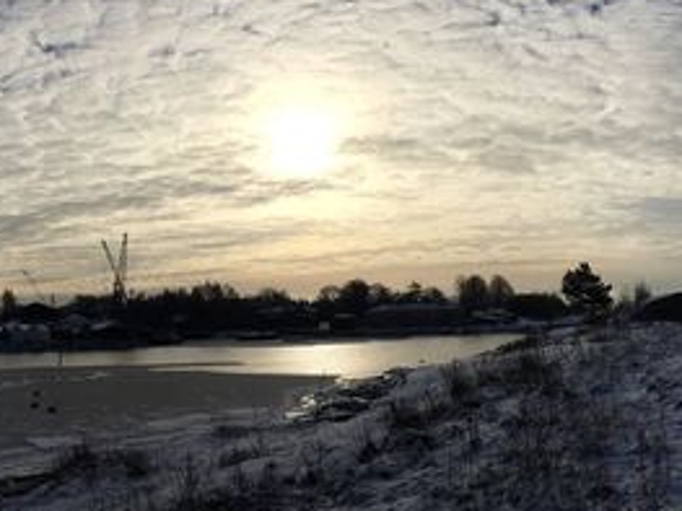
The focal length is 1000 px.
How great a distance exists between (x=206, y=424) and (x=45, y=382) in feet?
119

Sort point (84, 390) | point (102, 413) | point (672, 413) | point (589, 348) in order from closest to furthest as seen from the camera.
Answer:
point (672, 413) < point (589, 348) < point (102, 413) < point (84, 390)

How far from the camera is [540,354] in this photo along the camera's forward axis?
30.6 m

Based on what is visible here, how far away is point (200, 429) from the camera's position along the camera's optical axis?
37.2 m

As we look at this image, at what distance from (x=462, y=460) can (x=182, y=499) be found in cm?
388

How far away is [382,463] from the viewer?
592 inches

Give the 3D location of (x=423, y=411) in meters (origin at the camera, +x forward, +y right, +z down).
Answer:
(21.60, 1.67, 3.26)

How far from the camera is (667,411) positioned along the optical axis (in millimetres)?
15698

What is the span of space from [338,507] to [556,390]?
26.8 ft

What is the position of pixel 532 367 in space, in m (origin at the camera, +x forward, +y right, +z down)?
(24.89, 4.46, 2.65)

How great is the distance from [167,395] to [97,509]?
1582 inches

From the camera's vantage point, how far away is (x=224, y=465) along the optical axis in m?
20.5

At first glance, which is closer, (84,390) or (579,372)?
(579,372)

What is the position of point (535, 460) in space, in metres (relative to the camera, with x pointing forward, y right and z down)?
(12.87, 2.33, 2.51)

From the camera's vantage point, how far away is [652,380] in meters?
19.4

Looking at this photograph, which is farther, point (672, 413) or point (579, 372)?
point (579, 372)

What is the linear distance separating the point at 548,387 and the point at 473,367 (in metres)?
13.6

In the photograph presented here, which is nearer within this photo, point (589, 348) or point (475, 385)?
point (475, 385)

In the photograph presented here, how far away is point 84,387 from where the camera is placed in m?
65.0

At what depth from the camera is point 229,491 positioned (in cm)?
1435

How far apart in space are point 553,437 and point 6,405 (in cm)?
4398

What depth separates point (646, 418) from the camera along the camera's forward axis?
50.3 ft

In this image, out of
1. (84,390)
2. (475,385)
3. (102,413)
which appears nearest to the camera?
(475,385)
